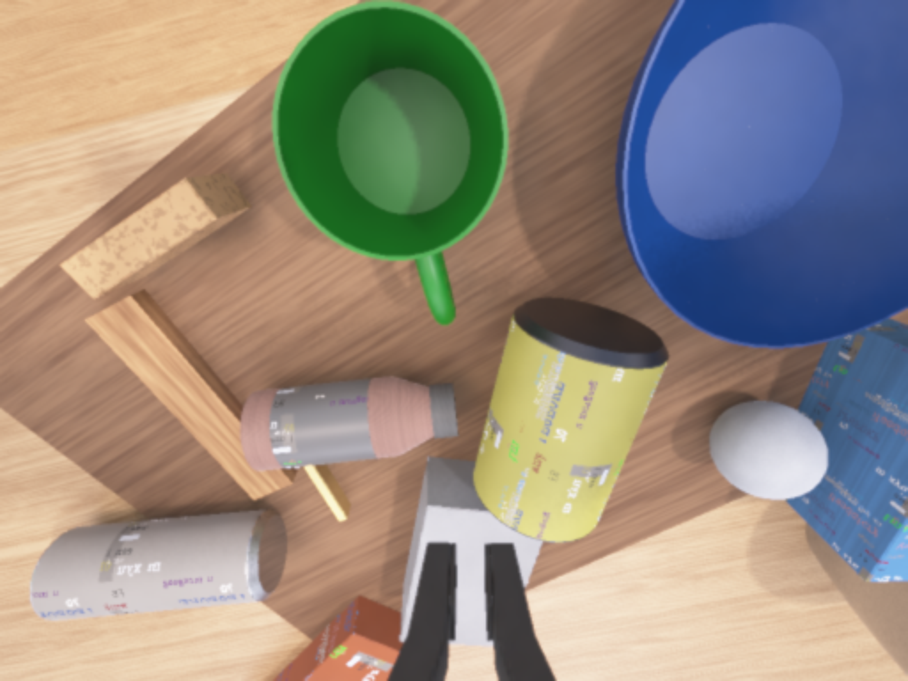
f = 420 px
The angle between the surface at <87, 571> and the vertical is 43°.
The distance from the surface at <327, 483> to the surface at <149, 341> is 5.1in.
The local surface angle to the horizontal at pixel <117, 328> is 0°.
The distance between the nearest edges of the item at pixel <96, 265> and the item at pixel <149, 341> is 0.3in.
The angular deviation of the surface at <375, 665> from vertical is 90°.
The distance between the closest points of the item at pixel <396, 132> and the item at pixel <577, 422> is 1.1in.
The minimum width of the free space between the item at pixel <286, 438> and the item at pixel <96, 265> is 3.0in.
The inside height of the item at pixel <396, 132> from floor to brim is 2.6in.
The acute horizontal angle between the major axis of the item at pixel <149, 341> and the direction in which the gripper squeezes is 66°.
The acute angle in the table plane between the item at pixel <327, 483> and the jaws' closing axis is 72°.
